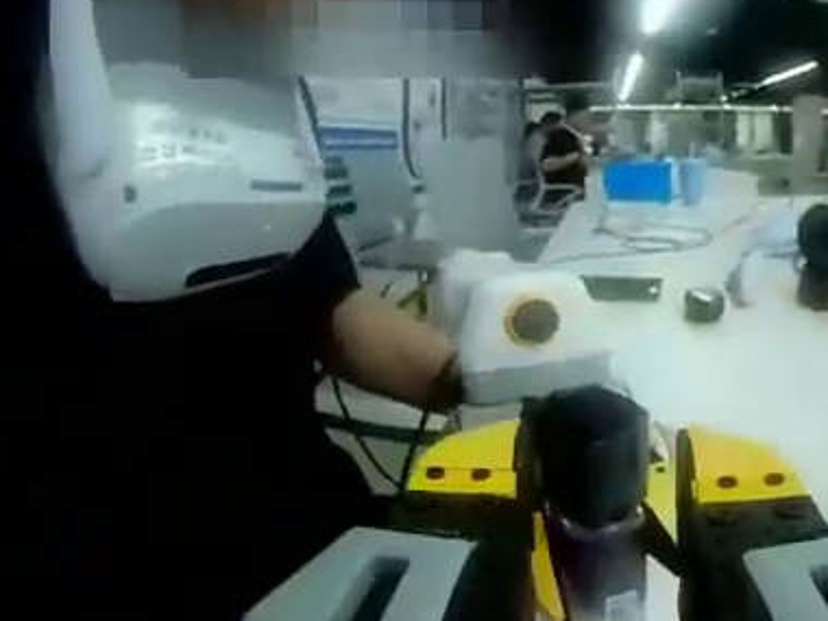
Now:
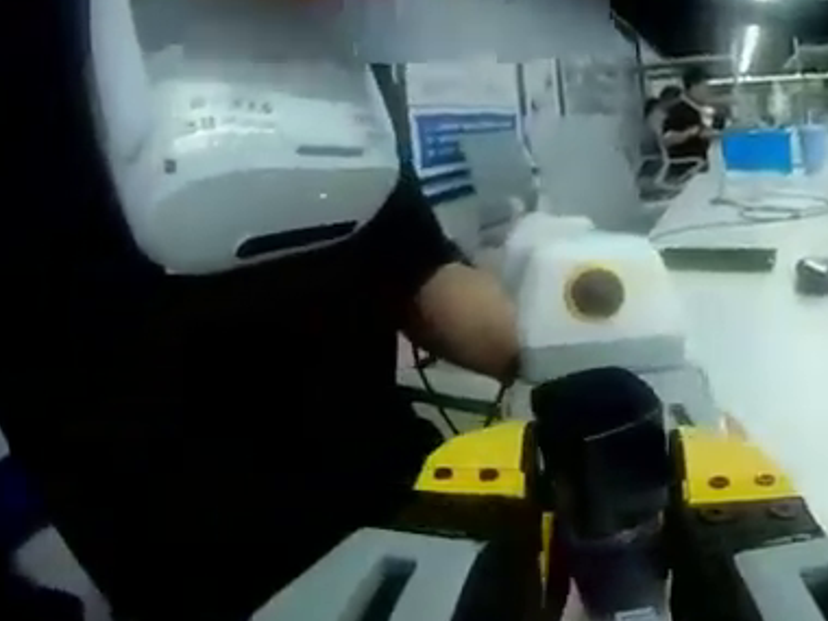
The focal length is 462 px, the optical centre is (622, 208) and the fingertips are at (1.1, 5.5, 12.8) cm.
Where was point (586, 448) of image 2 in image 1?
[582, 441]
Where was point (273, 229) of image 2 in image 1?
[220, 260]
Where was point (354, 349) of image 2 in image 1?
[277, 375]
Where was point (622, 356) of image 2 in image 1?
[556, 375]
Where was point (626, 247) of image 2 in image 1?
[560, 280]
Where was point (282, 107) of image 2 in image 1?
[235, 138]
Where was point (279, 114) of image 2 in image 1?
[233, 145]
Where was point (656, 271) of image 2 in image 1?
[585, 301]
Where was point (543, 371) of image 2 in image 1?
[486, 394]
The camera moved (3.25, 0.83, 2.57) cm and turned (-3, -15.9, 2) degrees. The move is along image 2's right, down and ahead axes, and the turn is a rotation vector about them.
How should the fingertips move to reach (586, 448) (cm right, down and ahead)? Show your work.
Match in image 1: (582, 441)
Lens distortion: noticeable, but triangulation still works here
Without the rotation = (582, 441) rotated by (3, 15.9, -2) degrees = (719, 414)
Parallax in x = 719 - 586 = 133 px
Pixels from centre = 719 - 622 = 97 px
Depth = (focal length * move right - pixels from centre * move ahead) / parallax = (462 * 3.25 - 97 * 2.57) / 133 = (1501.5 - 249.29) / 133 = 1252.21 / 133 = 9.4 cm
Right of the camera ~ -0.8 cm
Down from the camera ~ 5.4 cm
Offset = (right, down, depth) - fingertips = (-0.8, 5.4, 9.4) - (1.1, 5.5, 12.8) = (-1.9, -0.1, -3.4) cm
Is that point where the fingertips would close? maybe
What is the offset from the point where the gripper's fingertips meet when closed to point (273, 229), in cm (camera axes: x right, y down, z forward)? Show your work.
Match in image 1: (220, 260)
Lens distortion: too large to triangulate
Estimated depth ~ 17.9 cm
Right of the camera ~ -17.2 cm
Down from the camera ~ 1.0 cm
Offset = (right, down, depth) - fingertips = (-17.2, 1.0, 17.9) - (1.1, 5.5, 12.8) = (-18.3, -4.5, 5.1) cm
Is that point where the fingertips would close? no
